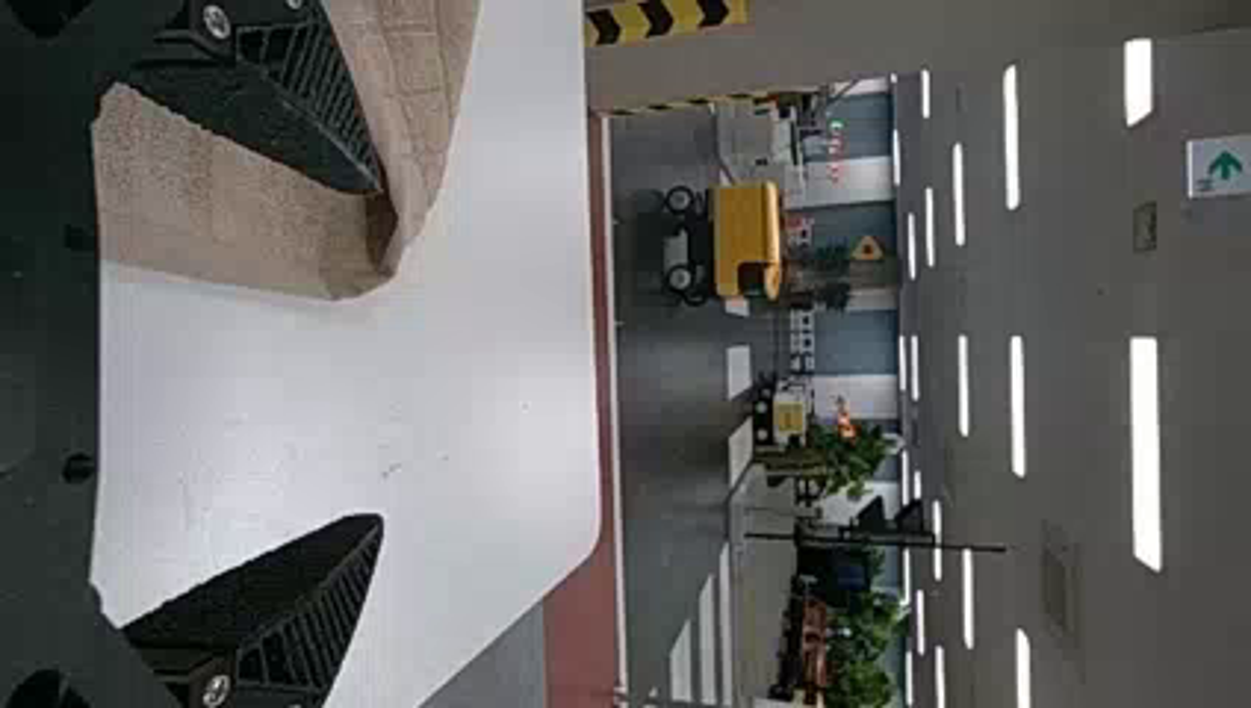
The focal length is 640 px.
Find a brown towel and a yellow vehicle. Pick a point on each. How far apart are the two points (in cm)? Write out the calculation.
Brown towel: at (213, 216), depth ≈ 24.6 cm
Yellow vehicle: at (733, 266), depth ≈ 412.5 cm
Difference across the image ≈ 93.2 cm
Depth difference = 412.5 − 24.6 = 387.9 cm
Total distance = √(difference across the image² + depth difference²) = √(93.2² + 387.9²) = 398.9 cm
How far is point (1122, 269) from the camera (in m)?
3.719
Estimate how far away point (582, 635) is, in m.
2.792
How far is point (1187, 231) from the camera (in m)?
3.049
